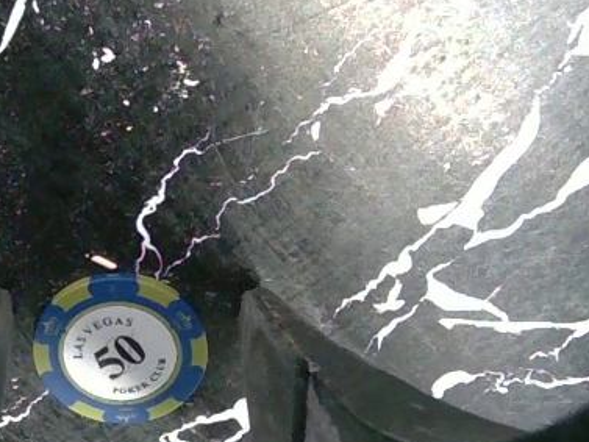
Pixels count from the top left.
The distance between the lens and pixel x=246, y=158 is fourteen centimetres.
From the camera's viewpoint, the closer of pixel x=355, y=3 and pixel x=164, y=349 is pixel x=355, y=3.
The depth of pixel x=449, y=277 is sixteen centimetres.
